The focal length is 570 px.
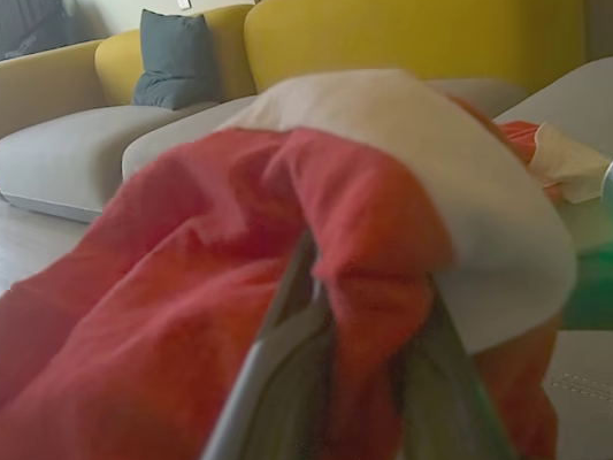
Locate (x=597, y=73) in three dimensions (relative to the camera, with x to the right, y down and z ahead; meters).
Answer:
(0.558, -0.300, 1.004)

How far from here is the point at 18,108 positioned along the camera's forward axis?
2.615 m

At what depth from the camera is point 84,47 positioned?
268.3 centimetres

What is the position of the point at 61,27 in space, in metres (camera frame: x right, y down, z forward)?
(-1.358, -1.130, 3.189)

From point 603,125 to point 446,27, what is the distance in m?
0.714

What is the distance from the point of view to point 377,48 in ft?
4.987

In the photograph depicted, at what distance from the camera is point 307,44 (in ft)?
5.614

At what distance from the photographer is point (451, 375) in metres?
0.071

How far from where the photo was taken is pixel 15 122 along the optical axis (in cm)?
261.9

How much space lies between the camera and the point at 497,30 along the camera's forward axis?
124.3 cm

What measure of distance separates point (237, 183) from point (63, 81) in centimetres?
285.2

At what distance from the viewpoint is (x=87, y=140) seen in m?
1.881

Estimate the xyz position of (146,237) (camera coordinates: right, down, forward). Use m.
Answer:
(-0.036, 0.001, 0.135)

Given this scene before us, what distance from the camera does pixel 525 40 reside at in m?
1.223
